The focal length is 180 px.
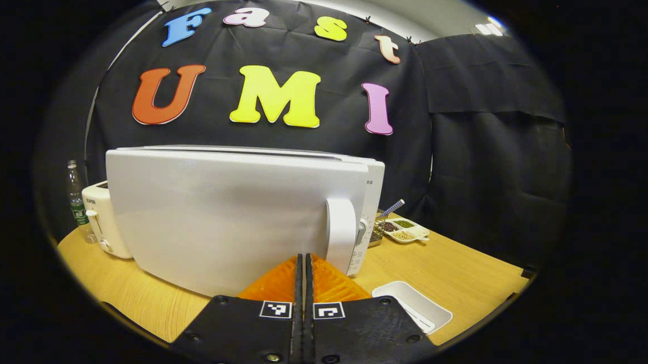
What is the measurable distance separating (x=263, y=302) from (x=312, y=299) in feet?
0.08

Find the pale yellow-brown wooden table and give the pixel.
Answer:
(459, 264)

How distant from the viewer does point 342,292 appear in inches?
3.30

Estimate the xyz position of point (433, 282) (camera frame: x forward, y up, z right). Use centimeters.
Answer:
(25.1, -22.3, 21.9)

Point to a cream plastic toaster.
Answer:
[102, 219]

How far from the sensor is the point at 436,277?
266mm

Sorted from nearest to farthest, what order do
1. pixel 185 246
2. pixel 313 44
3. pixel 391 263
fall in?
pixel 185 246
pixel 391 263
pixel 313 44

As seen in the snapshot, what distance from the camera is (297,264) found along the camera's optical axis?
12.1cm

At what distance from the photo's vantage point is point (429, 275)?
0.28m

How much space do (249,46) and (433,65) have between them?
3.483 feet

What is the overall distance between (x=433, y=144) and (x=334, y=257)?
0.99 m

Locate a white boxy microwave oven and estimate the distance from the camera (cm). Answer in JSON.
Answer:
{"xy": [223, 213], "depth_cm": 13.2}

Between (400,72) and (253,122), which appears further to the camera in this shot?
(400,72)

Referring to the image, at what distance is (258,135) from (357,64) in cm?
61.3

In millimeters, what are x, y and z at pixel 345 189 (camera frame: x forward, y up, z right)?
(152, -8, 19)

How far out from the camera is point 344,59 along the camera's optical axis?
66.8cm

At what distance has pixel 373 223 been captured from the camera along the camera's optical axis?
256 millimetres

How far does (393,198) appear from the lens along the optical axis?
2.672 ft

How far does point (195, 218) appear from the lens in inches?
4.98

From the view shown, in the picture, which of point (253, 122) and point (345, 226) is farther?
point (253, 122)
